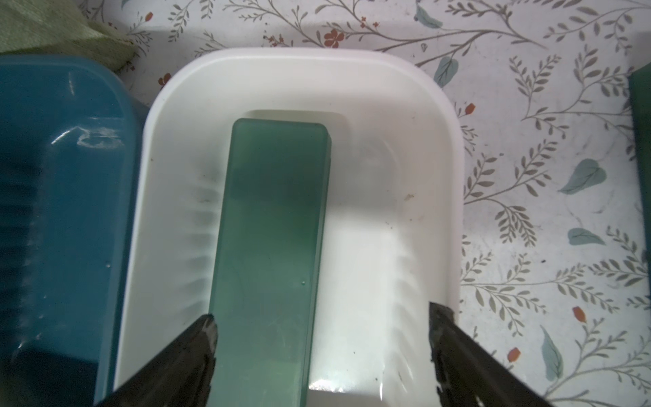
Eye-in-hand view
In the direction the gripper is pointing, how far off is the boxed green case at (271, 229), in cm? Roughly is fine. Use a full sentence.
In the pointing direction, the distance still to close between the jaws and the boxed green case at (271, 229) is 6 cm.

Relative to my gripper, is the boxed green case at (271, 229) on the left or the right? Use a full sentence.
From the hand's current position, the boxed green case at (271, 229) is to the left.

